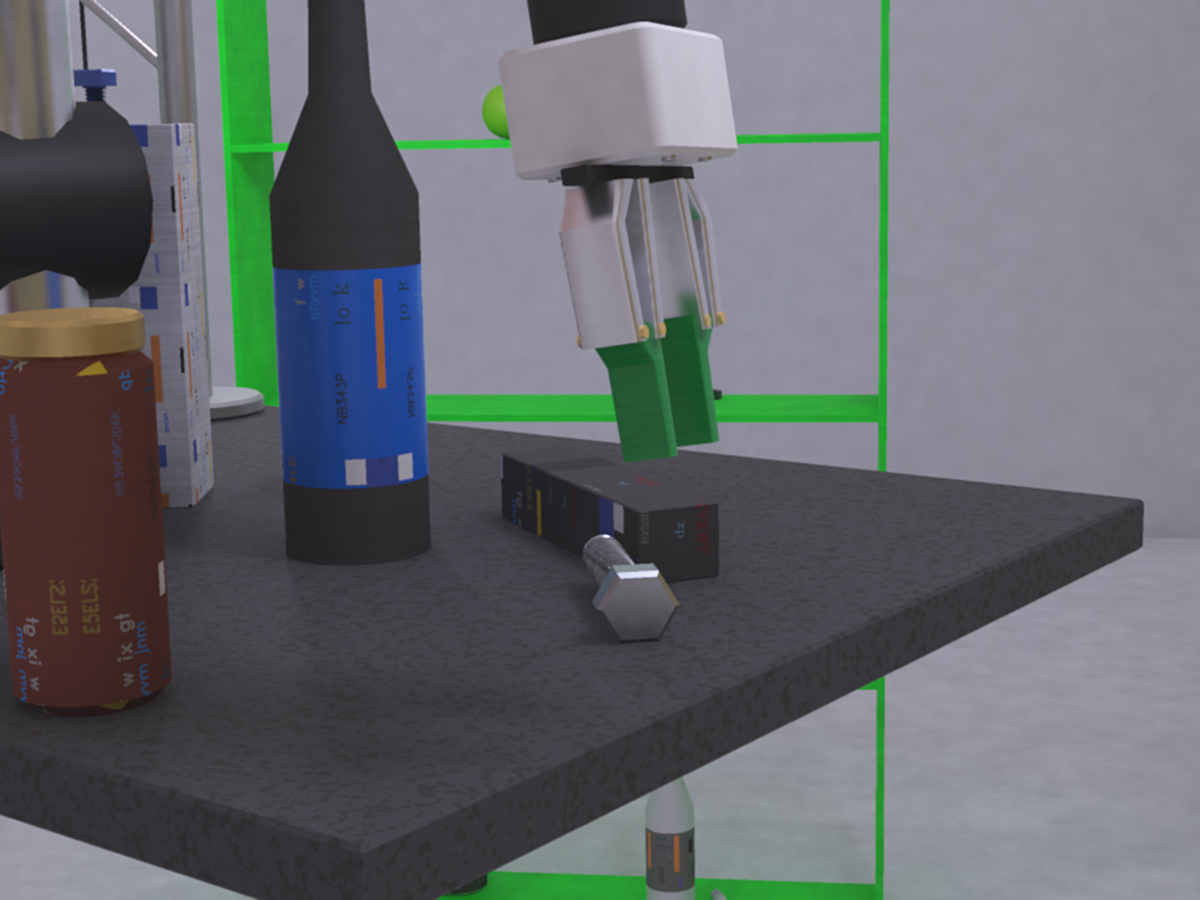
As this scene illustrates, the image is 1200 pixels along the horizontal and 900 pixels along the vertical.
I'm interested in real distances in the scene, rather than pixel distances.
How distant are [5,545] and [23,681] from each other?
0.053m

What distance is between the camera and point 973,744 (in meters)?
3.002

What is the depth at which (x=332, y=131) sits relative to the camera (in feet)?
3.129

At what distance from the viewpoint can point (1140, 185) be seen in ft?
14.028

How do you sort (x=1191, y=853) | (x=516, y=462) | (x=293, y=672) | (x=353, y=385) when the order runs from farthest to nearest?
(x=1191, y=853) > (x=516, y=462) > (x=353, y=385) > (x=293, y=672)

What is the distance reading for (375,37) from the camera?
4.443 metres

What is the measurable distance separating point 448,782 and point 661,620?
0.189 metres

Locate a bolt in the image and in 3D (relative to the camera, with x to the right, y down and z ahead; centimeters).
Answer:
[628,592], at (1.2, 6.1, 81.9)

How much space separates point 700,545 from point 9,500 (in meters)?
0.343

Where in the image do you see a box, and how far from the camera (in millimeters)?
(612,507), 943 millimeters

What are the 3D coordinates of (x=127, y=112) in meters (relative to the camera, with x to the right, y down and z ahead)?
(-1.119, -0.799, 4.551)

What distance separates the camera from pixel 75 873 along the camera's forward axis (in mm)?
2554

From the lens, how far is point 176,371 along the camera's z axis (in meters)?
1.117

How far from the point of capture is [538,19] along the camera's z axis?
666 millimetres

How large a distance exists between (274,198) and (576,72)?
1.162ft

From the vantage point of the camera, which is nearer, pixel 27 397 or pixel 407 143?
pixel 27 397

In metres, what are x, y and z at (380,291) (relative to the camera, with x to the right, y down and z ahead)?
(-0.110, -0.079, 0.959)

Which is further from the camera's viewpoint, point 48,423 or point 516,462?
point 516,462

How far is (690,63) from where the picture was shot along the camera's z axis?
0.665 metres
